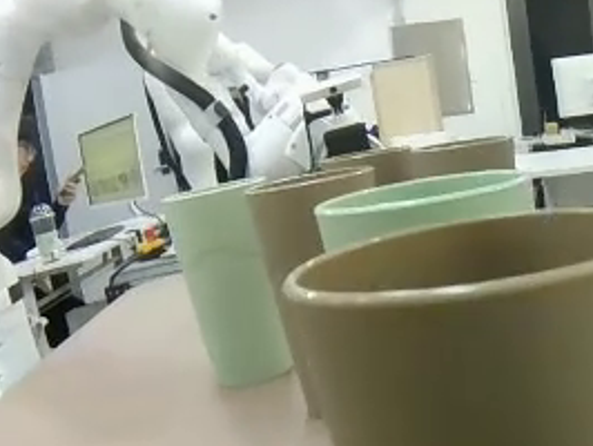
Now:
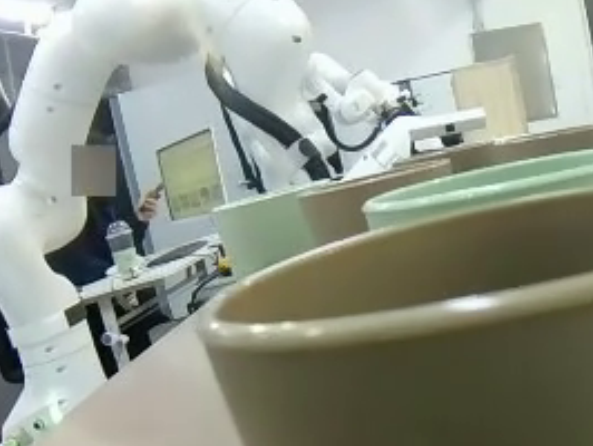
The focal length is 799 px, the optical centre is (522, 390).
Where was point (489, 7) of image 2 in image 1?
[411, 2]
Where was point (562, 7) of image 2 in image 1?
[483, 4]
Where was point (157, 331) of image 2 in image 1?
[76, 314]
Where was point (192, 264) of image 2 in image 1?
[109, 249]
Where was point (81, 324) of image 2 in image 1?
[19, 302]
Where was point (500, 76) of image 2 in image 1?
[417, 73]
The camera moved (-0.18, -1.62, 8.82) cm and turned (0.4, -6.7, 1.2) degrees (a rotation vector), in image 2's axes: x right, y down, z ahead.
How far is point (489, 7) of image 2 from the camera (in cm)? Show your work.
Match in image 1: (411, 2)
Lens distortion: too large to triangulate
Estimated depth ≈ 561.6 cm
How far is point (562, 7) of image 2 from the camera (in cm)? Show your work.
Match in image 1: (483, 4)
Lens distortion: too large to triangulate
Estimated depth ≈ 566.8 cm
